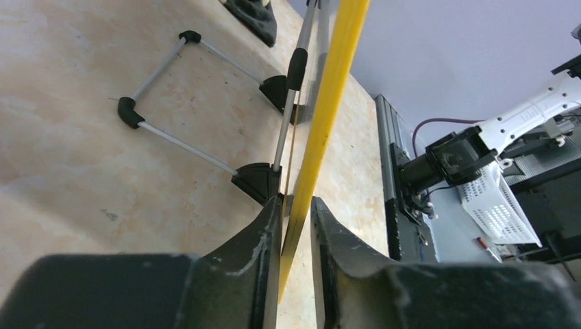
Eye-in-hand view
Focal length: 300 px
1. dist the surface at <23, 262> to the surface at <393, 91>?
80.0 centimeters or so.
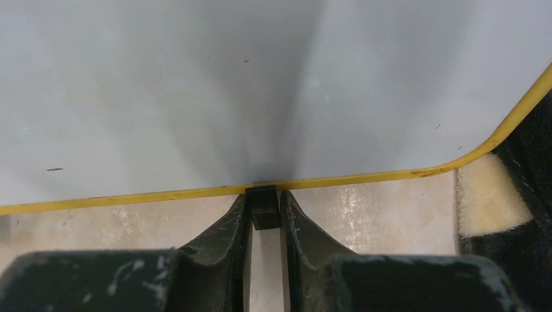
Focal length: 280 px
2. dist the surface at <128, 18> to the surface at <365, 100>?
6.7 centimeters or so.
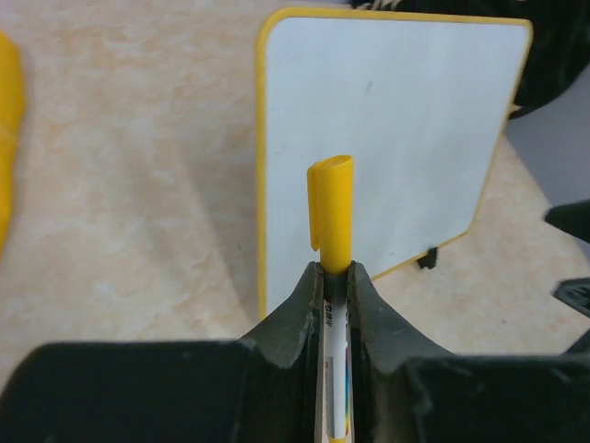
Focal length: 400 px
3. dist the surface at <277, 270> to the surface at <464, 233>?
32.0 centimeters or so.
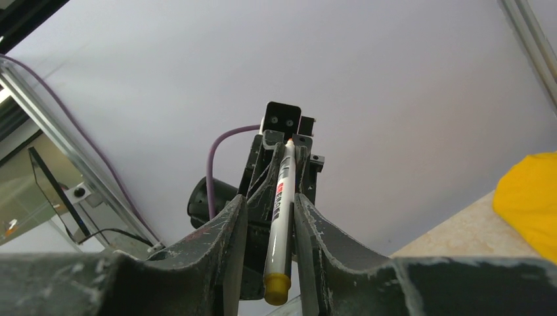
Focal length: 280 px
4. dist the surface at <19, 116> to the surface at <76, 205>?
356.1 centimeters or so.
